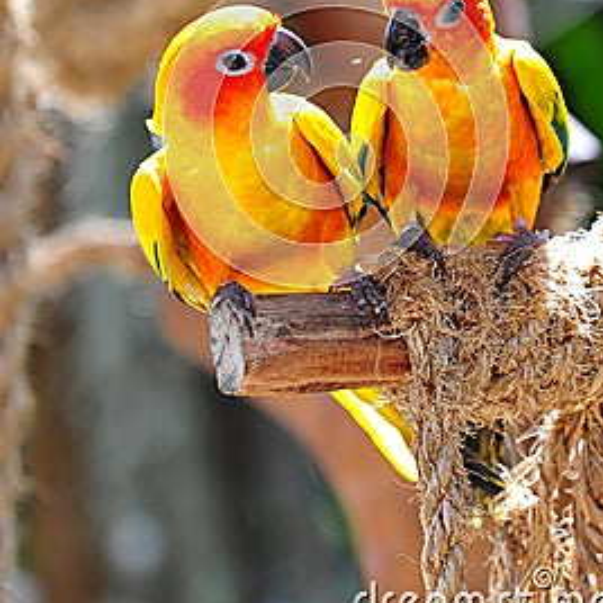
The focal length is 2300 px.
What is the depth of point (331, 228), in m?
1.033
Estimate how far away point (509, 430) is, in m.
1.089
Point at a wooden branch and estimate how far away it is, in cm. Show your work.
Location: (304, 347)
Edges: (212, 345), (406, 349)
Apparent span = √((406 - 212)² + (349 - 345)²) = 194 px
Actual span ≈ 8.2 cm
Depth = focal length × actual span / apparent span = 2300 × 8.2 / 194 = 97.2 cm
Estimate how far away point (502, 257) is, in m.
1.019
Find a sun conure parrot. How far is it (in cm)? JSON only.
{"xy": [455, 136], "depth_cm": 105.1}
